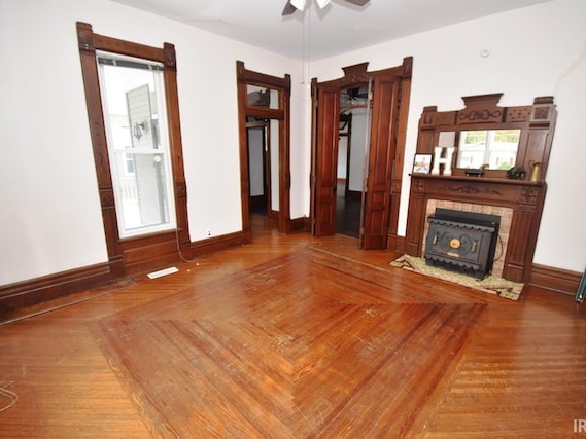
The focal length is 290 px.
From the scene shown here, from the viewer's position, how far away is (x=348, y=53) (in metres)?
4.55

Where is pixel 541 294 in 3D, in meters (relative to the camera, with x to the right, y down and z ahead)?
(2.70, 0.82, 3.11)

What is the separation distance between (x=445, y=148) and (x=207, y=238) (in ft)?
11.4

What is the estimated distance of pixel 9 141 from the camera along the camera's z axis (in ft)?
8.44

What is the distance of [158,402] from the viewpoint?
5.80 feet

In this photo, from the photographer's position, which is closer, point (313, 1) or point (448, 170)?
point (313, 1)

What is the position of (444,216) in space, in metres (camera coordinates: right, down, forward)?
(1.99, -0.04, 3.77)

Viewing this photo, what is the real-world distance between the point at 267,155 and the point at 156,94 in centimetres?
267

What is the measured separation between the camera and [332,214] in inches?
205

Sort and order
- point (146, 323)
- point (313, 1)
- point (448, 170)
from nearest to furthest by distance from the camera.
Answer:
1. point (146, 323)
2. point (313, 1)
3. point (448, 170)

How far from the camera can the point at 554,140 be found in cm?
304

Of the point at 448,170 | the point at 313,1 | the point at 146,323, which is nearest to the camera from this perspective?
the point at 146,323

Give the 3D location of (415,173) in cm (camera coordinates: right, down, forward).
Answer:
(167, -63, 390)

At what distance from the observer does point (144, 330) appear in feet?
8.06

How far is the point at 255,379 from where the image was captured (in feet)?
6.34

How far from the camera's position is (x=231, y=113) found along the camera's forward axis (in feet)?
13.6

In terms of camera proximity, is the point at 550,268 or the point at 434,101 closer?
the point at 550,268

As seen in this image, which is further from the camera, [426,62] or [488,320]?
[426,62]

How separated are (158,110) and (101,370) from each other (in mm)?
2878

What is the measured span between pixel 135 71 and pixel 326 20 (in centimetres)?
234

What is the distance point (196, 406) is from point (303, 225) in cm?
411

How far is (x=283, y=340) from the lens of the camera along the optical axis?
7.65ft

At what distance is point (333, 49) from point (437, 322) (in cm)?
406
